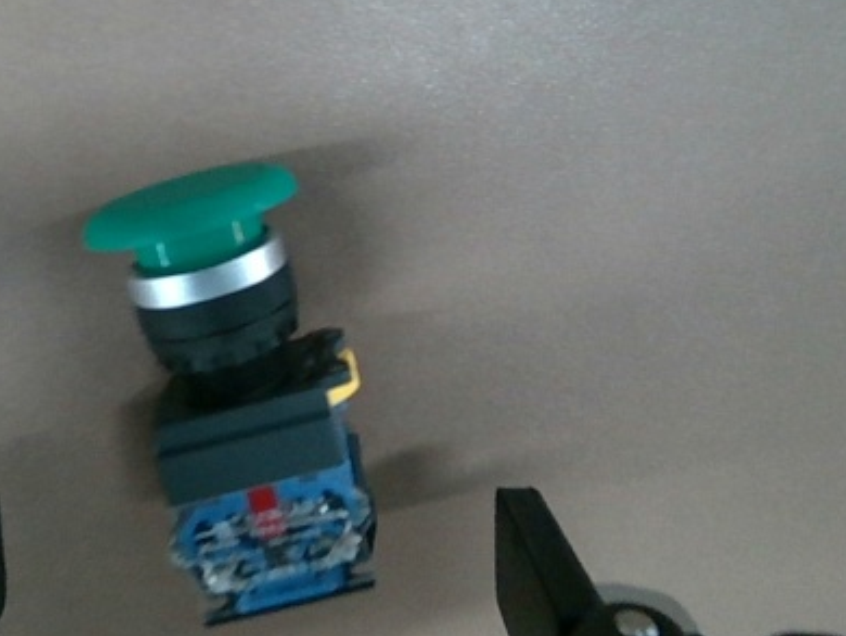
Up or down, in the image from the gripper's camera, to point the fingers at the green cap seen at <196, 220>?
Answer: up
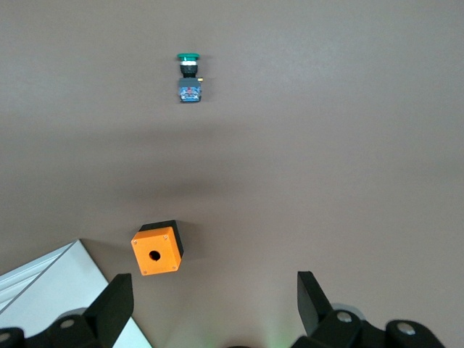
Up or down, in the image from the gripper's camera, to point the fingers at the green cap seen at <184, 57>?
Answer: up
